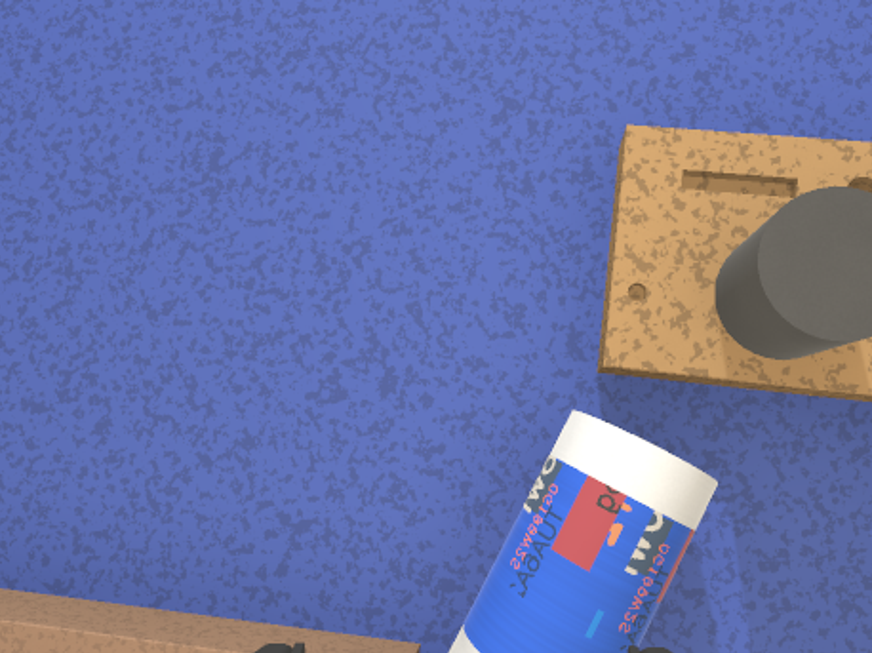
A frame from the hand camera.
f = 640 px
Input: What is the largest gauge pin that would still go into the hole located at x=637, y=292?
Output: About 6 mm.
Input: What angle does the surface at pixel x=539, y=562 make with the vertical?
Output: About 54 deg.
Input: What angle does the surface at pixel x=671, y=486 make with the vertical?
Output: About 71 deg.
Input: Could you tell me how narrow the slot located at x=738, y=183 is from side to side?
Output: About 6 mm.
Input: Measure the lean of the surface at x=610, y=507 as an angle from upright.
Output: About 80 deg.
